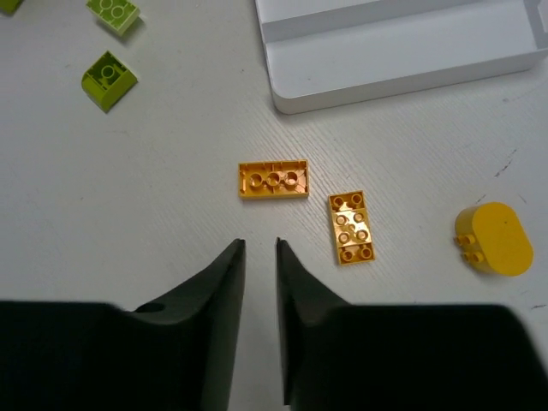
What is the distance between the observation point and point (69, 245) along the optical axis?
1.082 feet

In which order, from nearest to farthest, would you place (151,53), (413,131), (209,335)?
(209,335)
(413,131)
(151,53)

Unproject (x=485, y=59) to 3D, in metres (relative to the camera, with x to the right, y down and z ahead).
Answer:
(0.207, -0.148, 0.324)

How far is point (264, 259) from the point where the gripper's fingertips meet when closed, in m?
0.17

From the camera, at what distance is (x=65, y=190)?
1.105 ft

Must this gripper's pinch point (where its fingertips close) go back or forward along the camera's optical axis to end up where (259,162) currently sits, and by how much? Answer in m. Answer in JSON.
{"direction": "forward", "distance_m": 0.155}

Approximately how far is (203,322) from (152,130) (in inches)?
12.13

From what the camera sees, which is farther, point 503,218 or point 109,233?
point 109,233

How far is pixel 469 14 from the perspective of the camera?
0.33 m

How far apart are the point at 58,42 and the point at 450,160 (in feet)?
1.39

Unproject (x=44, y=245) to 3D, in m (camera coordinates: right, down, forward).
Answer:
(-0.230, 0.035, 0.332)

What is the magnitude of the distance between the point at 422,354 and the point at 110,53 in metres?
0.38

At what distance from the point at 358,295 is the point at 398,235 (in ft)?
0.22

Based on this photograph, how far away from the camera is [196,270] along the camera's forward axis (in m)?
0.32

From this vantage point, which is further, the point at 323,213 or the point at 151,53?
the point at 151,53

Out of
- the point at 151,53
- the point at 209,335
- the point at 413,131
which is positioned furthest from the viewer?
the point at 151,53

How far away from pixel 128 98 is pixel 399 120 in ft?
0.90

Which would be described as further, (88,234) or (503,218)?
(88,234)

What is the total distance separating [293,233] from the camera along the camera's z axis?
31.7 centimetres

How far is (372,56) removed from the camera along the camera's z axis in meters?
0.33

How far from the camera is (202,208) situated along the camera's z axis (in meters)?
0.33

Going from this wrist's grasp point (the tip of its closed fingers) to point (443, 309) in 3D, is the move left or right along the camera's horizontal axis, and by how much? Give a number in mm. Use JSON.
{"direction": "right", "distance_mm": 23}

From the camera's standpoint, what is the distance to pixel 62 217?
1.095 feet

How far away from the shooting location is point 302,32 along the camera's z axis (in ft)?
1.09

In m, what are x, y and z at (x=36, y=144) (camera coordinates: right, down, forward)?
(-0.247, -0.069, 0.345)

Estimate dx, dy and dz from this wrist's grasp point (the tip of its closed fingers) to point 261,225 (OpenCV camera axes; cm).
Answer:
(-0.6, -0.2, 17.1)

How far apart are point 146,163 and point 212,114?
3.23 inches
